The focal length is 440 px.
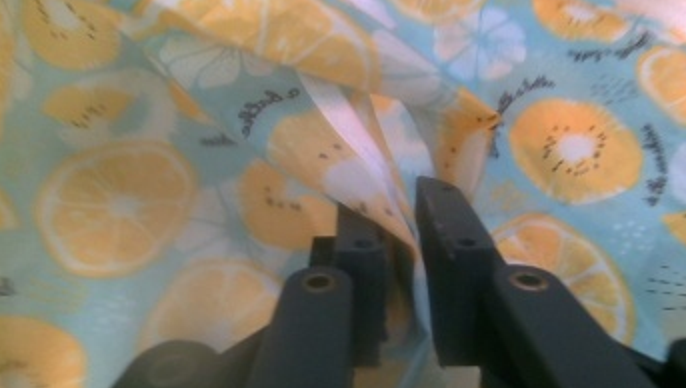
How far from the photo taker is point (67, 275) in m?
0.108

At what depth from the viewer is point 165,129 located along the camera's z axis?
0.145 m

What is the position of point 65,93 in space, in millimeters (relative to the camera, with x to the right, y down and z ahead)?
(-94, -34, 149)

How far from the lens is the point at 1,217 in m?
0.114

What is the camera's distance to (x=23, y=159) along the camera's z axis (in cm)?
12.8

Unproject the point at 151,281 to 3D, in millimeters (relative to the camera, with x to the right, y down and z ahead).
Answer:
(-46, 21, 107)

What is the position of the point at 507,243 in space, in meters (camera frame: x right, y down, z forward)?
(0.050, 0.015, 0.130)

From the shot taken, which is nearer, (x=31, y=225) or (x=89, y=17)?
(x=31, y=225)

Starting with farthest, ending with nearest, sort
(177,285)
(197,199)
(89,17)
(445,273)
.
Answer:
(89,17)
(197,199)
(177,285)
(445,273)

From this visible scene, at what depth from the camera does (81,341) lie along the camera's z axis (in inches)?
3.90

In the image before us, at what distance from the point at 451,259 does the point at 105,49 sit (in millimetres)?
151

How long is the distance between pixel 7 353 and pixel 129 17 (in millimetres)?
117

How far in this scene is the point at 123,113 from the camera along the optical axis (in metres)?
0.148

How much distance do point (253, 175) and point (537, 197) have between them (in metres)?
0.092

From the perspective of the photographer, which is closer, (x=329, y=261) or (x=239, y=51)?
(x=329, y=261)

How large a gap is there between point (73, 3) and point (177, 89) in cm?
5.9

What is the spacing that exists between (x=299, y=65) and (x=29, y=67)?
0.311ft

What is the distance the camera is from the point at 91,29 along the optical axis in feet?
0.534

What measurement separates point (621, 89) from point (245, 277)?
15.9cm

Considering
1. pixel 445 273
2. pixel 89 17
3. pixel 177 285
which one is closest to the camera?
pixel 445 273

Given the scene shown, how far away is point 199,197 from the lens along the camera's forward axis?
0.128 metres

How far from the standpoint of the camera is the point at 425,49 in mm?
169

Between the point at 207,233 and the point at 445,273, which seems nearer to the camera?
the point at 445,273
